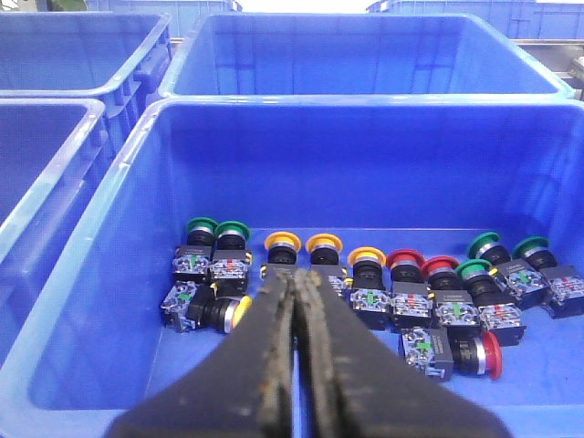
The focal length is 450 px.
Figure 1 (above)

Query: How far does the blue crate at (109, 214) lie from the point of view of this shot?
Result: Looks like 302 mm.
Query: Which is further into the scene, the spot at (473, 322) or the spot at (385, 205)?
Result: The spot at (385, 205) is more distant.
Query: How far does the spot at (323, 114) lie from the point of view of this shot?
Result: It's 440 mm away.
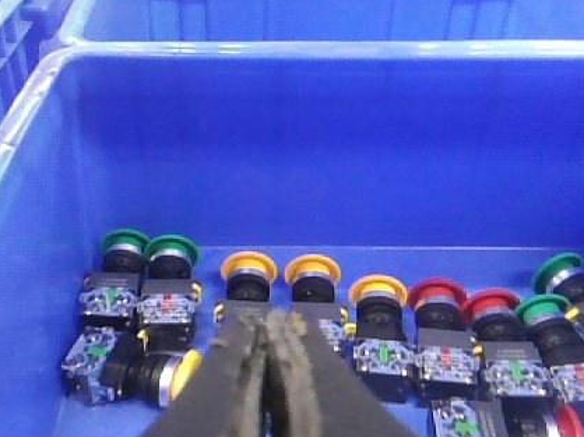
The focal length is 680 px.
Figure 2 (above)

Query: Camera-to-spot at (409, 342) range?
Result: The spot at (409, 342) sits about 448 mm away.
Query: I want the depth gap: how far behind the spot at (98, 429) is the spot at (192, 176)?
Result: 88 mm more distance.
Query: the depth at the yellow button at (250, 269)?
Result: I'd estimate 462 mm.
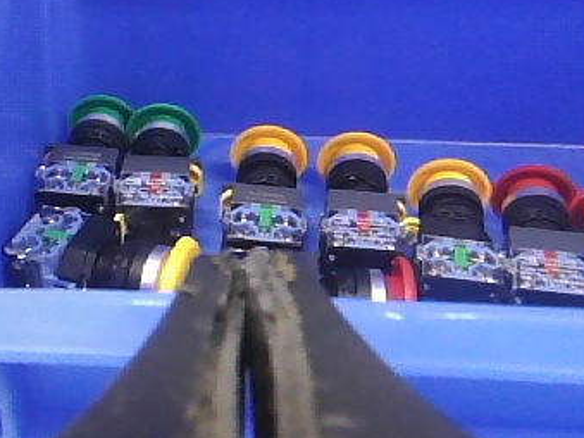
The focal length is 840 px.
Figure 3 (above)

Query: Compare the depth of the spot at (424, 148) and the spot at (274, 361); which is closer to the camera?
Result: Closer: the spot at (274, 361)
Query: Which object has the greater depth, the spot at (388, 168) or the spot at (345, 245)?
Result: That would be the spot at (388, 168).
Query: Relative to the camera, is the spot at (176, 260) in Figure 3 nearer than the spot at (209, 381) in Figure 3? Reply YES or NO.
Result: NO
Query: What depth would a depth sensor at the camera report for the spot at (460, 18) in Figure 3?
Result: 436 mm or so.
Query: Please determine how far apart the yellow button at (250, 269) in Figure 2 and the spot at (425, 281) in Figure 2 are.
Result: Close to 117 mm.
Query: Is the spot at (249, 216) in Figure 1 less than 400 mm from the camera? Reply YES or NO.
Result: NO
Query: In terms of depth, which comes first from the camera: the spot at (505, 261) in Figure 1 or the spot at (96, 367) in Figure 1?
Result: The spot at (96, 367) in Figure 1, I think.
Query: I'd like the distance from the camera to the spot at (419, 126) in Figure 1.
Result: About 452 mm.
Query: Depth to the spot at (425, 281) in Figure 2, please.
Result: Roughly 462 mm from the viewpoint.
